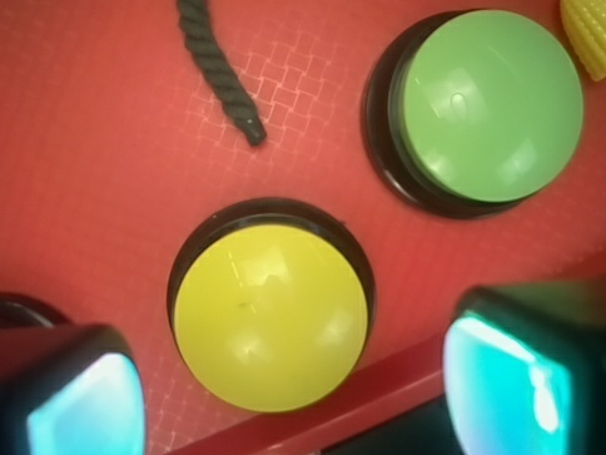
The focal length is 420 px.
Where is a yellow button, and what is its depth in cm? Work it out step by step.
Location: (271, 316)
Edges: (204, 251), (339, 386)
Span in pixels = sqrt((339 - 204)^2 + (386 - 251)^2) = 191 px
Real span: about 6.8 cm
Depth = focal length * real span / span in pixels = 420 * 6.8 / 191 = 15.0 cm
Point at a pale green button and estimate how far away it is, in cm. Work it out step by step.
Location: (490, 105)
Edges: (471, 198), (513, 14)
Span in pixels = sqrt((513 - 471)^2 + (198 - 14)^2) = 189 px
Real span: about 6.9 cm
Depth = focal length * real span / span in pixels = 420 * 6.9 / 189 = 15.3 cm
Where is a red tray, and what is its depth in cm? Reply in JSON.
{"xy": [78, 147], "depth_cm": 17.5}
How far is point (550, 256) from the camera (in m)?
0.184
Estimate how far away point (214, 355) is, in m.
0.143
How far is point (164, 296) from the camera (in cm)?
17.8
